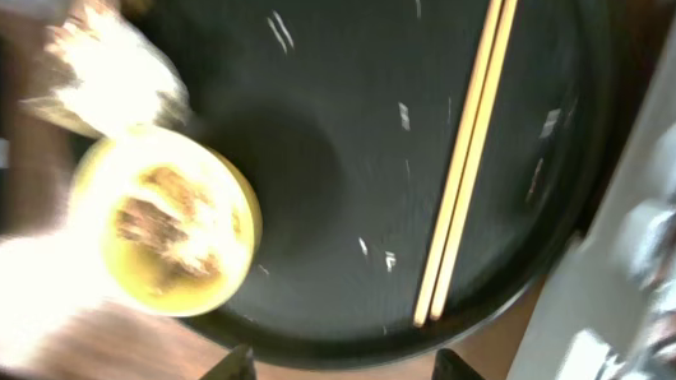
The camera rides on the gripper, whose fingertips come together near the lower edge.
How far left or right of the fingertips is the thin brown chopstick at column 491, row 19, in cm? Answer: 10.0 cm right
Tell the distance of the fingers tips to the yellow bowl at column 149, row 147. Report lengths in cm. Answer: around 25.4 cm
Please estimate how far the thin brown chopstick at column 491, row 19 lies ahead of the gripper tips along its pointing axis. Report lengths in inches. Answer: around 9.0 in
